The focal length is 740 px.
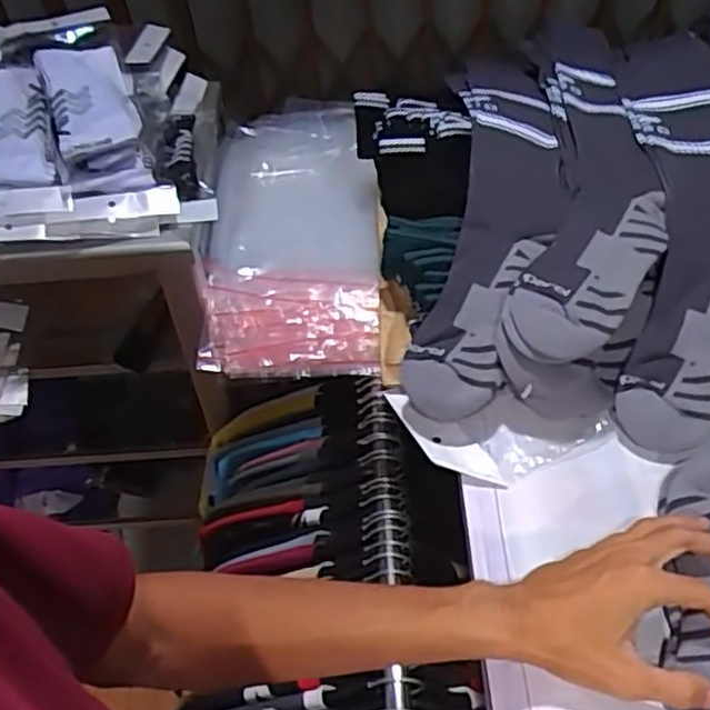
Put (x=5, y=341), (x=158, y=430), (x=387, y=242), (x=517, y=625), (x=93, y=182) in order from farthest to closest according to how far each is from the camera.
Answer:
(x=158, y=430) → (x=5, y=341) → (x=93, y=182) → (x=387, y=242) → (x=517, y=625)

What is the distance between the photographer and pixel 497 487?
1.954 feet

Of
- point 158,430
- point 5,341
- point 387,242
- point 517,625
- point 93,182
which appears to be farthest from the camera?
point 158,430

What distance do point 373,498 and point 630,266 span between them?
1.071 feet

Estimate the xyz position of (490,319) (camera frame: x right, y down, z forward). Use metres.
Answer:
(0.111, -0.029, 0.611)

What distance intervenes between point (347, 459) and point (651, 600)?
0.457 m

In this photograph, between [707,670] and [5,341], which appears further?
[5,341]

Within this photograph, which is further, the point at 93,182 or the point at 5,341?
the point at 5,341

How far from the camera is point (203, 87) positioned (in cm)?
104.0

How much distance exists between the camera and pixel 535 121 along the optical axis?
0.696 m

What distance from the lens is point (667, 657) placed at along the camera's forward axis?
0.492 m

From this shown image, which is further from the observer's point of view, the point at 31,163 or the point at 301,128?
the point at 301,128

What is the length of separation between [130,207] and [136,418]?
2.512ft

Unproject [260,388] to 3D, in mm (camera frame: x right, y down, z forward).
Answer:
(-124, 44, 975)

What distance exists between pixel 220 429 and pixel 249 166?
0.366 meters

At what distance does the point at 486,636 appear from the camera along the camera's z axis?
476 millimetres

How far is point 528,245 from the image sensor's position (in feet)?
2.052

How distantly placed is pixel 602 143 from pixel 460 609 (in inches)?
16.84

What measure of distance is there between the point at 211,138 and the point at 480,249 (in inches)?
20.30

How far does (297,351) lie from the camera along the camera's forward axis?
83.9 centimetres

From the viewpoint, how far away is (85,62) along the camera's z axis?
0.830 m

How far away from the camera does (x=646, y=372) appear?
0.613 meters

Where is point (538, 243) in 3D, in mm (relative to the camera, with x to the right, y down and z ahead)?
(154, -93, 624)
